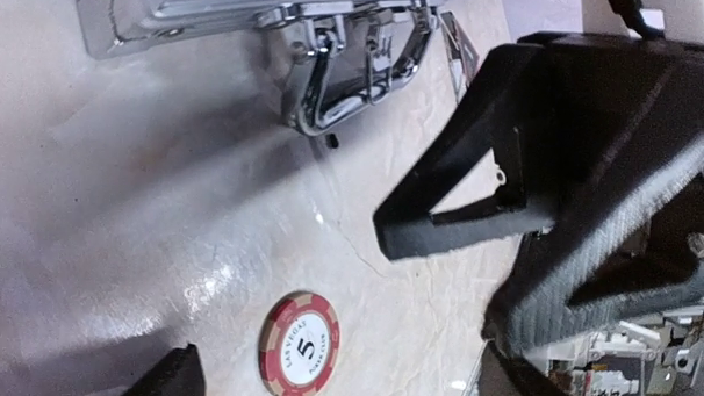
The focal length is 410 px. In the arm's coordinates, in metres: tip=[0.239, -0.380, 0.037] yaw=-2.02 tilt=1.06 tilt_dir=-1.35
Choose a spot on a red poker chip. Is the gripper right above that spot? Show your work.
Red poker chip: pixel (300, 340)
Where the gripper would land: (245, 344)
Offset right in the picture ≈ 0.025 m
Offset up in the picture ≈ -0.005 m
Picture right, in the arm's axes = (cos(yaw), sin(yaw)) = (cos(-2.02), sin(-2.02)) = (-0.434, -0.901)
Picture up, in the arm's axes = (-sin(yaw), cos(yaw)) = (0.901, -0.434)
Move = offset right * picture right + offset up * picture up = 0.025 * (-0.434, -0.901) + (-0.005) * (0.901, -0.434) = (-0.015, -0.020) m
Target = tip + move = (0.239, -0.380) + (-0.015, -0.020) = (0.224, -0.400) m
Distance to move = sqrt((-0.015)^2 + (-0.020)^2) = 0.025 m
Lined up (within 0.02 m)? 0.025 >= 0.02, so no
